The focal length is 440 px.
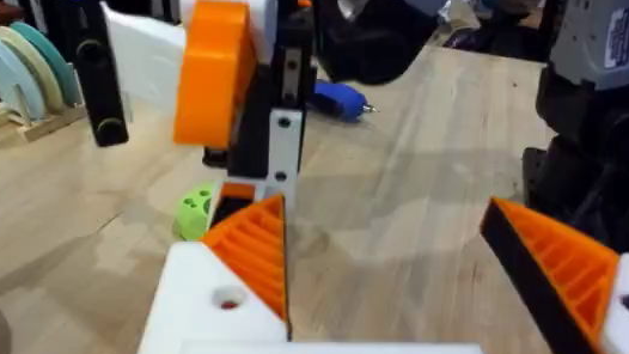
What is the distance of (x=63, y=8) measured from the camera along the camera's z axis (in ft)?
0.92

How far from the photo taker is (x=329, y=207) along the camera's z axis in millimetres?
458

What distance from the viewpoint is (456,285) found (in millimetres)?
383

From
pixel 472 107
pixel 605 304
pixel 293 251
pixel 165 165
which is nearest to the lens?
pixel 605 304

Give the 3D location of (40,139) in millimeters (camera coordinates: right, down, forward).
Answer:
(-343, -47, 524)

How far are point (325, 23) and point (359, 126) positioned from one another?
314 millimetres

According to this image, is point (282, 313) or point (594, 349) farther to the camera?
point (594, 349)

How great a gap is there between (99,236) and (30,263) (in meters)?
0.06

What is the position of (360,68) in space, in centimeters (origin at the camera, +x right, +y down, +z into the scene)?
(3.3, -7.7, 31.7)

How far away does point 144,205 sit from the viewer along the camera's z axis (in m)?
0.44

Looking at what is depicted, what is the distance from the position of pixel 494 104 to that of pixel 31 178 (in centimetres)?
65.0

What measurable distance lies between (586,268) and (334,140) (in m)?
0.43

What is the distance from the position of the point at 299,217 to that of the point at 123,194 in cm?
18.7

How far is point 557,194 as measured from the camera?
0.45 meters

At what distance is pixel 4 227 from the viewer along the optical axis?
0.39 meters

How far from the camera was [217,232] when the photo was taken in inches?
6.43

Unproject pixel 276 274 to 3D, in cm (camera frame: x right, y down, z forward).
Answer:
(-1.4, 3.5, 15.6)

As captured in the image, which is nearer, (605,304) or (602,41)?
(605,304)

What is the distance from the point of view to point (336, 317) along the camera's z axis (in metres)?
0.34

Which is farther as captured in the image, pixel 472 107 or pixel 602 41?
pixel 472 107

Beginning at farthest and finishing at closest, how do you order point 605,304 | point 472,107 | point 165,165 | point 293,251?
point 472,107 → point 165,165 → point 293,251 → point 605,304

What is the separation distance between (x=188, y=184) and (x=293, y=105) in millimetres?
262

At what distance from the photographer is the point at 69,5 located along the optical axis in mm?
281
